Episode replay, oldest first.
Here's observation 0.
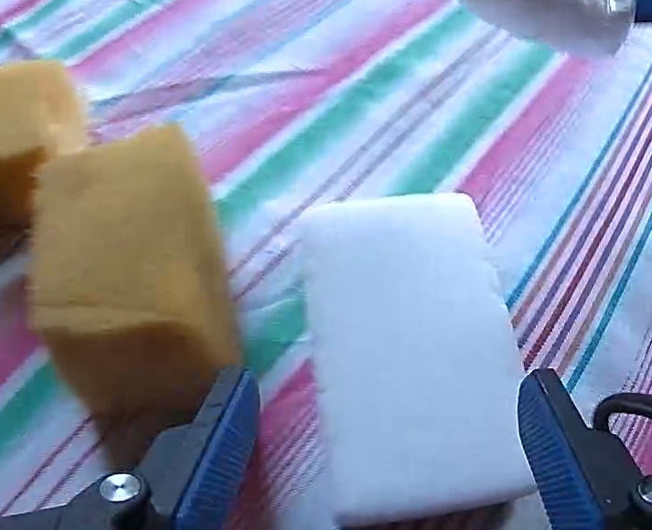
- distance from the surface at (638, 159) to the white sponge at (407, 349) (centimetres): 15
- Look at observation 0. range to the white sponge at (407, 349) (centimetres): 15
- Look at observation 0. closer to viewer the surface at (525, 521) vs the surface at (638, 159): surface at (525, 521)
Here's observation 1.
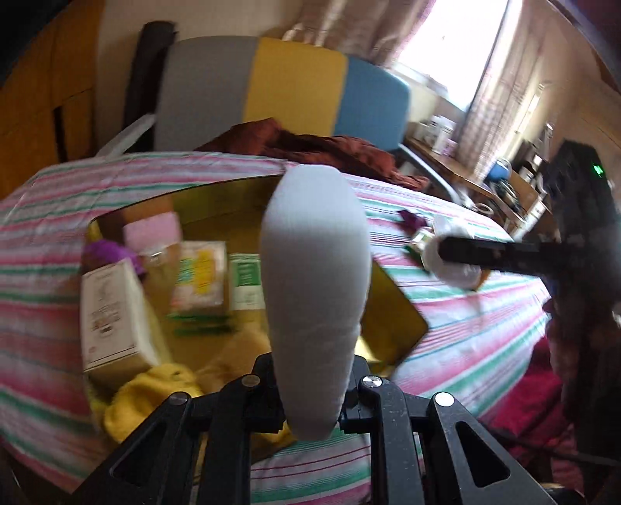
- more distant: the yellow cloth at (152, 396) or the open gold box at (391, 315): open gold box
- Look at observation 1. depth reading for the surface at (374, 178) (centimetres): 60
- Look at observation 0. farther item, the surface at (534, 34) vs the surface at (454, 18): surface at (454, 18)
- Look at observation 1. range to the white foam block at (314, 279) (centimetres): 4
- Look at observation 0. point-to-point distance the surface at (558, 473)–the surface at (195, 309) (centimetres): 8
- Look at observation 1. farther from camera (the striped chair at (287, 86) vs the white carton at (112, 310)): striped chair
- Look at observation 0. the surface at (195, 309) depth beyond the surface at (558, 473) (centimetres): 4
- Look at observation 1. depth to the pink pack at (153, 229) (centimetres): 22
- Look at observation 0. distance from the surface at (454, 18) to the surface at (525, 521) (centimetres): 24
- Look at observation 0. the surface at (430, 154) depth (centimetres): 21
